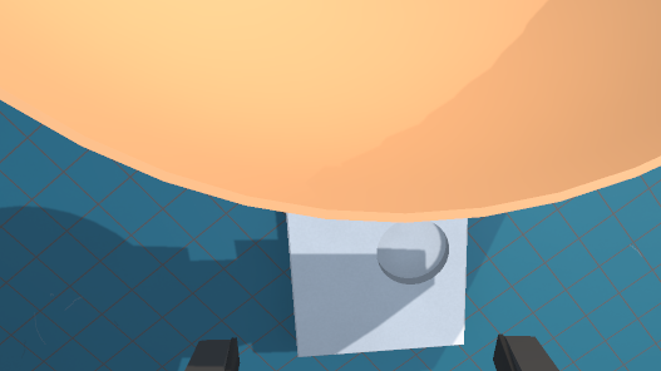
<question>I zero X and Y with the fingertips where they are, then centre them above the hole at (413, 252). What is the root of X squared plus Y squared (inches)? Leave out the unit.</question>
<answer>0.8</answer>
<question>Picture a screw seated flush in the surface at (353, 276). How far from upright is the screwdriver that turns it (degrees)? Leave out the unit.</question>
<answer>0</answer>
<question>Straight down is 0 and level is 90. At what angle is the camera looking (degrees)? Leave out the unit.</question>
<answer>19</answer>
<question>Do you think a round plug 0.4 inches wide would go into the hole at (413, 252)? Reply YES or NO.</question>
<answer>YES</answer>
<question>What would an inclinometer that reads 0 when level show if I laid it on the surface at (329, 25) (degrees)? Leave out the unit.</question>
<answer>44</answer>
